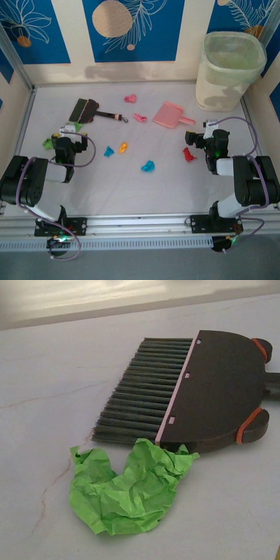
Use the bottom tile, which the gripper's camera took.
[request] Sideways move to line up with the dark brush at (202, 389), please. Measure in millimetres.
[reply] 61 to the right
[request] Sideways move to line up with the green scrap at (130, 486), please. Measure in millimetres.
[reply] 4 to the right
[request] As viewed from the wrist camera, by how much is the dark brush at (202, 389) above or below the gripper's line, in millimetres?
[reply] 12 up
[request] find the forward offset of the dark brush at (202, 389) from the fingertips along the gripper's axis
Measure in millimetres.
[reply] 153
